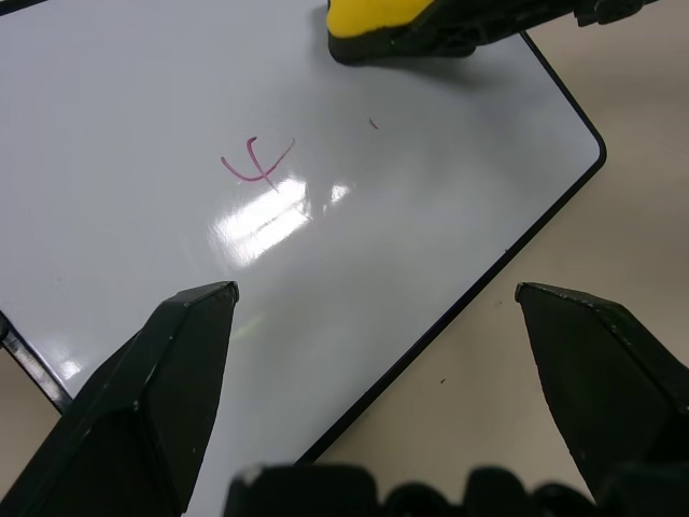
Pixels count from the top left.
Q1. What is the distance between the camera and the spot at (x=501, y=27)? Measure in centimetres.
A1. roughly 16.0 centimetres

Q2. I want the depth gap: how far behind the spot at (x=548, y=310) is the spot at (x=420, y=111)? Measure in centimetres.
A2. roughly 11.1 centimetres

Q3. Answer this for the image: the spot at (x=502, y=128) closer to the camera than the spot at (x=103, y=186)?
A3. no

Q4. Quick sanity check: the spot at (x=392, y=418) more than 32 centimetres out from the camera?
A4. no

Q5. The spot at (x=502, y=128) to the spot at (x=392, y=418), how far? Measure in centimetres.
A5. roughly 15.4 centimetres

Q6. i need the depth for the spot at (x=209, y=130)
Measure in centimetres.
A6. roughly 16.8 centimetres

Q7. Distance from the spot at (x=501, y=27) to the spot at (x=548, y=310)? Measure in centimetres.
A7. roughly 12.2 centimetres

